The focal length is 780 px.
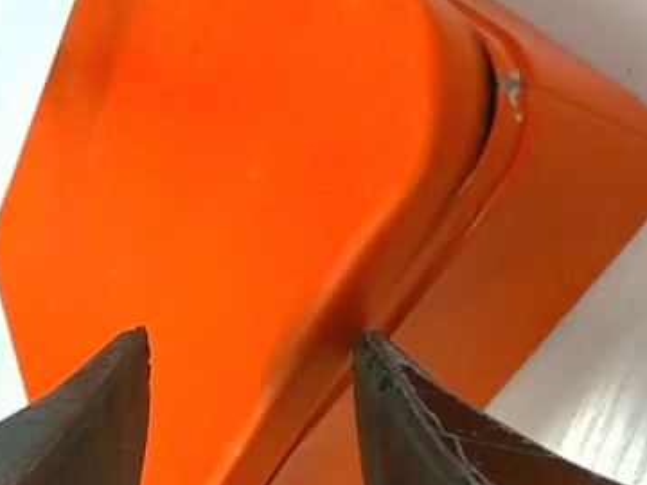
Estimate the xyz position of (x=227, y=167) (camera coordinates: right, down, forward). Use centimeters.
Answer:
(-2.3, -1.7, 18.1)

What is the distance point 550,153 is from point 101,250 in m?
0.137

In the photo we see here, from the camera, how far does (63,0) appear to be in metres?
0.437

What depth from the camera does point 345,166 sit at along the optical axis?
0.483ft

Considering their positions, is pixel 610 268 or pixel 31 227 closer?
pixel 610 268

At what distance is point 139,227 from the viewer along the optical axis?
0.695ft

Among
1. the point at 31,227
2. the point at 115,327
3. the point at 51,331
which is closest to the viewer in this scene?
the point at 115,327

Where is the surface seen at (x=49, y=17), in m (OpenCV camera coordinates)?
(-0.163, -0.134, 0.450)

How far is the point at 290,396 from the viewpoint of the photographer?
0.154 metres

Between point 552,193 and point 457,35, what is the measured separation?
0.036 metres

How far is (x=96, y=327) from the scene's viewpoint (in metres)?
0.222

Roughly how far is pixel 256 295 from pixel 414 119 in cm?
5.2

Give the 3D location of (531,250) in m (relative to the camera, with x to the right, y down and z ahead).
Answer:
(0.041, 0.002, 0.160)

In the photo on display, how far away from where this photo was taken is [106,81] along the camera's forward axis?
0.243m

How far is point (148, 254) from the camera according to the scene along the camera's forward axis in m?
0.206

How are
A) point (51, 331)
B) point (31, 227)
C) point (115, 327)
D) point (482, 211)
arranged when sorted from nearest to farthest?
1. point (482, 211)
2. point (115, 327)
3. point (51, 331)
4. point (31, 227)

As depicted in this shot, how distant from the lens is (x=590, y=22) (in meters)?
0.192

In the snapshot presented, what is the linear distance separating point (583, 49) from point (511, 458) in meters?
0.133

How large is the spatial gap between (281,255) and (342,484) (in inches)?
2.53

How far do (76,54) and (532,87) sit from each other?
178 mm

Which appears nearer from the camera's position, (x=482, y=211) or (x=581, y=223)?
(x=482, y=211)

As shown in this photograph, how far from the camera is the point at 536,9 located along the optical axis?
203mm
